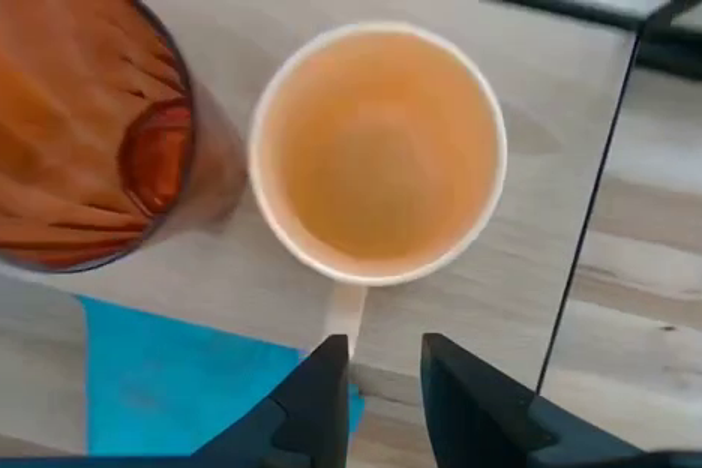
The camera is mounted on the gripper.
[request] Side of the blue cloth @ (182, 375) with respect to the end effector: left or right? Use a full sentence.
[reply] In this image, the blue cloth @ (182, 375) sits on the gripper's left.
[request] Work out how far the blue cloth @ (182, 375) is from the camera's viewpoint. Use a full sentence.
[reply] The blue cloth @ (182, 375) is at a depth of 288 millimetres.
[request] Teleop question: on the wrist feed, do I drive up or down to aim at the blue cloth @ (182, 375)? Use a full sentence.
[reply] To face the blue cloth @ (182, 375) head-on, the arm should shift in its camera frame down.
